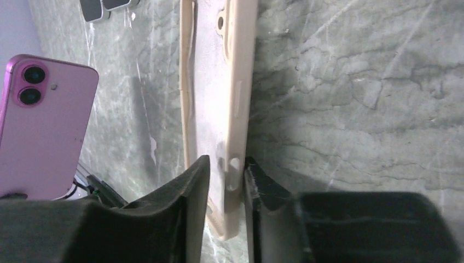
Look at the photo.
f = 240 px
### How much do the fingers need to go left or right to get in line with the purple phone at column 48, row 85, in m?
left: 0.151m

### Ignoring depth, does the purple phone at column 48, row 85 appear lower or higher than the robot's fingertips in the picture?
higher

